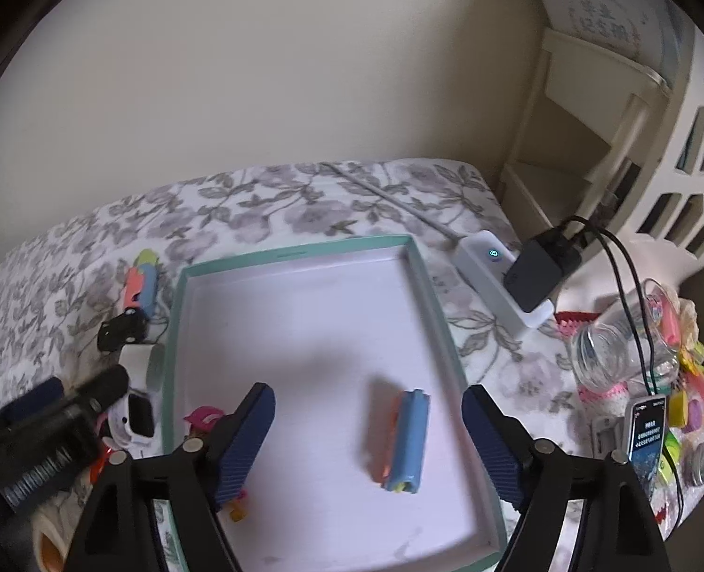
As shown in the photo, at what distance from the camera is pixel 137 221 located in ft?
1.148

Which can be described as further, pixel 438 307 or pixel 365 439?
pixel 438 307

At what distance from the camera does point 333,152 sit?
424mm

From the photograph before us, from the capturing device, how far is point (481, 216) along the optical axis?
0.347 metres

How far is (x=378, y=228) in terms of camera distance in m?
0.323

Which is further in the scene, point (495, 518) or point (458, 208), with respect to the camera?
point (458, 208)

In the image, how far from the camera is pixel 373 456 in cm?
18.5

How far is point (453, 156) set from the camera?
1.449 ft

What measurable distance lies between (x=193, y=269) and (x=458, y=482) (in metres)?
0.299

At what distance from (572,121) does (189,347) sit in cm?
66.5

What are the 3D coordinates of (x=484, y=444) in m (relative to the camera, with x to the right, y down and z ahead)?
(0.042, 0.050, 0.076)

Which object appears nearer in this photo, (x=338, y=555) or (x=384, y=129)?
(x=338, y=555)

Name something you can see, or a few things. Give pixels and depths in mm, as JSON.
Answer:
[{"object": "power strip", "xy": [500, 282], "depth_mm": 248}, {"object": "teal-rimmed tray", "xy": [436, 306], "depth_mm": 235}, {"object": "blue-and-orange block", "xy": [405, 442], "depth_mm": 156}]

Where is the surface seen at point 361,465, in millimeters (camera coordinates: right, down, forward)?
(5, 129, 181)

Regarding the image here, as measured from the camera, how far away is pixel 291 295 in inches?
10.51

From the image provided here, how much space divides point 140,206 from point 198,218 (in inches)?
6.02

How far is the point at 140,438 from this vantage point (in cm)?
16.9

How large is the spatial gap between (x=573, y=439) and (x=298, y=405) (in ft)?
0.825
